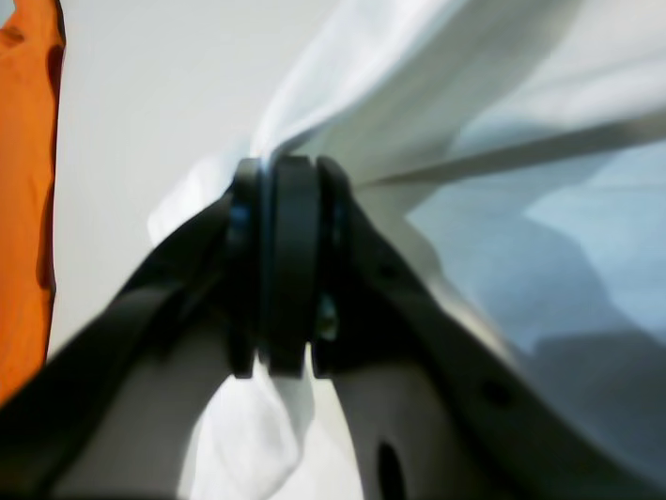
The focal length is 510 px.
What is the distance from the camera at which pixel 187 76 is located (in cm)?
24.7

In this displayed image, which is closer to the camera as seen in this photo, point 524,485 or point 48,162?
point 524,485

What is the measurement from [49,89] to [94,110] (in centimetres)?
8.3

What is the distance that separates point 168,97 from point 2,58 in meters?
0.263

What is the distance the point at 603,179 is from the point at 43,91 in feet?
1.332

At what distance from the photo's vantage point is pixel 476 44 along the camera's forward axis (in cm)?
12.7

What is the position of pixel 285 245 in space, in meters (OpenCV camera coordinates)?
(-0.009, -0.001, 0.093)

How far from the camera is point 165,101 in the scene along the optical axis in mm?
262

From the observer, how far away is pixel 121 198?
0.298 meters

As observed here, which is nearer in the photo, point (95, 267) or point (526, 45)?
point (526, 45)

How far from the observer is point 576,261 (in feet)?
0.407

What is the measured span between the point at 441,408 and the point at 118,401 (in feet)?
0.131

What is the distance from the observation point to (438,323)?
0.078m

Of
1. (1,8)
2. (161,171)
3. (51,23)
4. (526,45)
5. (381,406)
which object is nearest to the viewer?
(381,406)

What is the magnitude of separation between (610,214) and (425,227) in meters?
0.044

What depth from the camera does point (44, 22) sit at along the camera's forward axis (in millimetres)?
377

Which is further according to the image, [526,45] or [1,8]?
[1,8]

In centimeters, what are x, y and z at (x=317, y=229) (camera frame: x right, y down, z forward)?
(-0.3, -0.4, 9.5)

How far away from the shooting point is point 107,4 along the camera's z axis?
31.4 cm

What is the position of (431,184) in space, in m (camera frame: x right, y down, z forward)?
(0.026, -0.018, 0.141)

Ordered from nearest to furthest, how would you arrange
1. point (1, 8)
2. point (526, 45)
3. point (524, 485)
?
point (524, 485) < point (526, 45) < point (1, 8)

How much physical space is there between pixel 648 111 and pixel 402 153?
0.056m

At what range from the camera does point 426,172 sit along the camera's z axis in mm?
140
